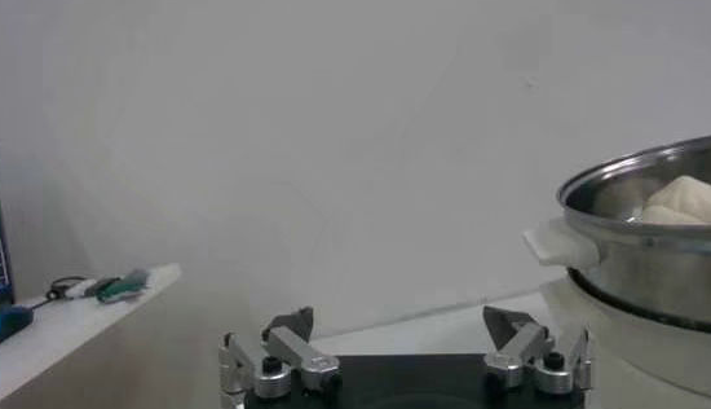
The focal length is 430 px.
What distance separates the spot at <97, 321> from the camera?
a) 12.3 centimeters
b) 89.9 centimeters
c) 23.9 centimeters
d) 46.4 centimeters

d) 46.4 centimeters

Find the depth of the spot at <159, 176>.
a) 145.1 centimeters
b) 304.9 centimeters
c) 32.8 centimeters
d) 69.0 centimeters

d) 69.0 centimeters

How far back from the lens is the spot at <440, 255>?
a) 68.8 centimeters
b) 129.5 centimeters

a) 68.8 centimeters

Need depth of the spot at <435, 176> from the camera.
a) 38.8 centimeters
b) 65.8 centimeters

b) 65.8 centimeters

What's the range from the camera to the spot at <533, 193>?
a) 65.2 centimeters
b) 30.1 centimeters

a) 65.2 centimeters

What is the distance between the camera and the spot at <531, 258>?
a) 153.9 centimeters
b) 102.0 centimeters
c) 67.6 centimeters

c) 67.6 centimeters

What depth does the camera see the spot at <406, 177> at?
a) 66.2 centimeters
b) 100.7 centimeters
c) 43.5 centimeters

a) 66.2 centimeters

